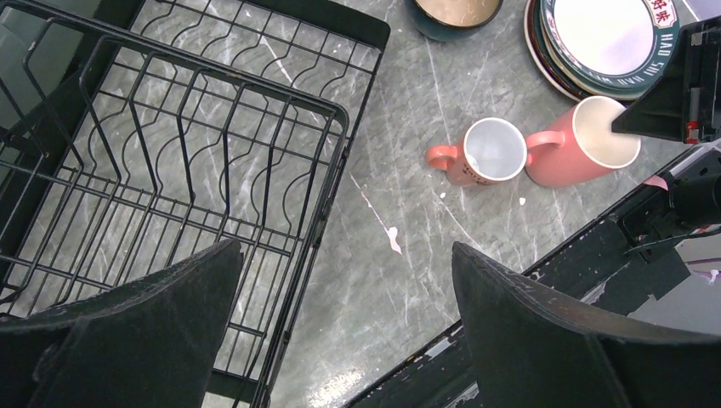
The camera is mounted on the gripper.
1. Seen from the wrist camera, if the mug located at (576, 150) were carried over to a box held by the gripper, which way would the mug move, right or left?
Left
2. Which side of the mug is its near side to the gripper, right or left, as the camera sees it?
Left
